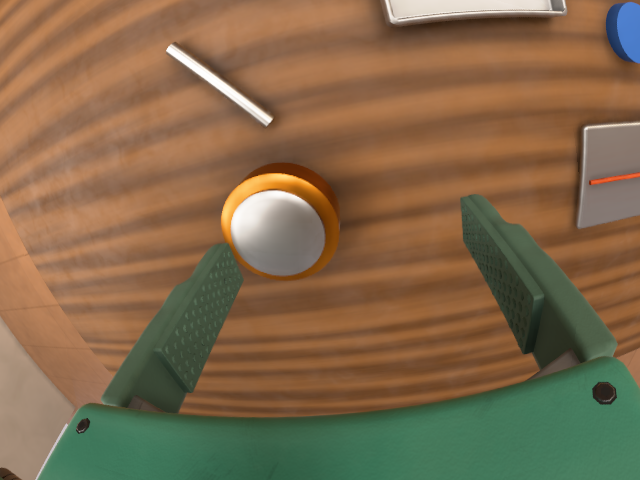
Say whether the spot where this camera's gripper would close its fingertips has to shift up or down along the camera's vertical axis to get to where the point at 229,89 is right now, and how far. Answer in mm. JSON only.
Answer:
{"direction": "up", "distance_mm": 141}

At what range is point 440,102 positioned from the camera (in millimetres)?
285

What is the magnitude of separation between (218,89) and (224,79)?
0.037 feet

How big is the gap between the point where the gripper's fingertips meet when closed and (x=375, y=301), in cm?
27.7

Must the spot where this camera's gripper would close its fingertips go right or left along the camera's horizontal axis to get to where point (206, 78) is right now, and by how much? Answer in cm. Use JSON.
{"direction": "left", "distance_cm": 11.8}

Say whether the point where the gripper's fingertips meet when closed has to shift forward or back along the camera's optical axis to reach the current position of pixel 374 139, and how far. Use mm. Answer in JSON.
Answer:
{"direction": "forward", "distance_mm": 164}

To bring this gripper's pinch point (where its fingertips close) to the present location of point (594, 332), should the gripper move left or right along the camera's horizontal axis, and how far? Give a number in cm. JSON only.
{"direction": "right", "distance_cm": 4.9}

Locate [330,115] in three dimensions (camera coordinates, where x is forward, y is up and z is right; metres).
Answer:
(0.302, 0.119, 0.010)

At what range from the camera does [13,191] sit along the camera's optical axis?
14.69 inches

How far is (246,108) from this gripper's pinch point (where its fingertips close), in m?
0.205

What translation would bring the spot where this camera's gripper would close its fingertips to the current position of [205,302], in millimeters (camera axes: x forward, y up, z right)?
(-24, -23, -55)

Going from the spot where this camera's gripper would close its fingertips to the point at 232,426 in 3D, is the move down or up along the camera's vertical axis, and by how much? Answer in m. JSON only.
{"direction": "down", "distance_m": 0.029}

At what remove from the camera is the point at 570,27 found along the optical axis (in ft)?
0.732

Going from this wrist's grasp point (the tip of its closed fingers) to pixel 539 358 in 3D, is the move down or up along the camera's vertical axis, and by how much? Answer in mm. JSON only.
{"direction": "down", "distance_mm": 32}

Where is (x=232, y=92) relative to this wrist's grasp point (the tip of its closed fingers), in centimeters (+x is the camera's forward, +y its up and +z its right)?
(13.7, 13.8, -9.2)

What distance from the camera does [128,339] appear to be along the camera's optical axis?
0.499 meters

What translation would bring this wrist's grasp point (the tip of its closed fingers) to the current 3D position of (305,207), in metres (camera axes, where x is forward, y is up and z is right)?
(0.144, 0.029, -0.023)

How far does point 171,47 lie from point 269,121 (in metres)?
0.126

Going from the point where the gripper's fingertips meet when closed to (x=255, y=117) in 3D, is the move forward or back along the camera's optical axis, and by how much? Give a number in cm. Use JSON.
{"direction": "forward", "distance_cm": 14.8}
